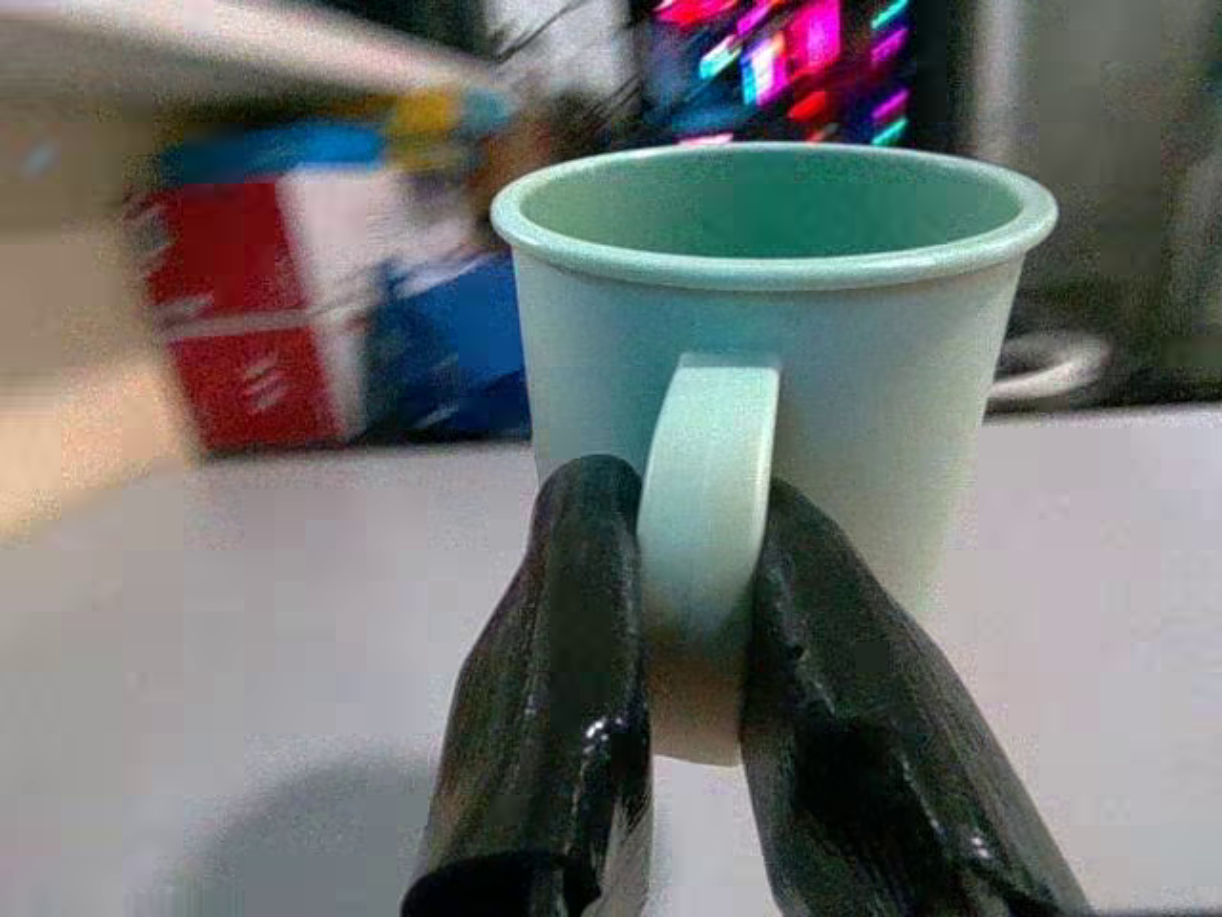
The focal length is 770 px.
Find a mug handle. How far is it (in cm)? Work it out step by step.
Pixel: (701, 516)
Edge pixels: (640, 549), (754, 562)
Apparent size = sqrt((754 - 640)**2 + (562 - 549)**2) = 115 px
Real size ~ 1.1 cm
Depth = focal length * real size / apparent size = 770 * 1.1 / 115 = 7.4 cm
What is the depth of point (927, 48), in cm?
85.5
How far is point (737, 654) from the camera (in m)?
0.073
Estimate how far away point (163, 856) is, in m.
0.230
